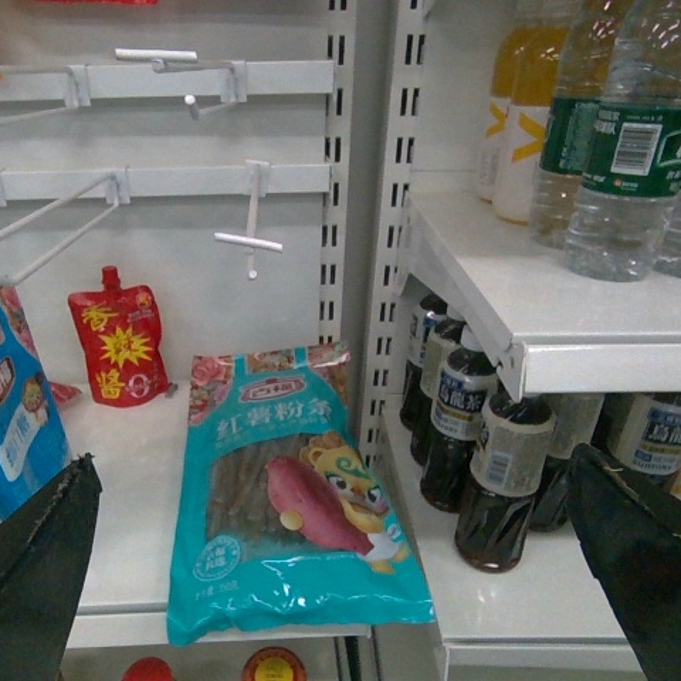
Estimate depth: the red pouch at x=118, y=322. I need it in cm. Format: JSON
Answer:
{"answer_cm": 65.6}
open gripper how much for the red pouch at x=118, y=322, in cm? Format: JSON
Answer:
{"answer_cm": 9.3}
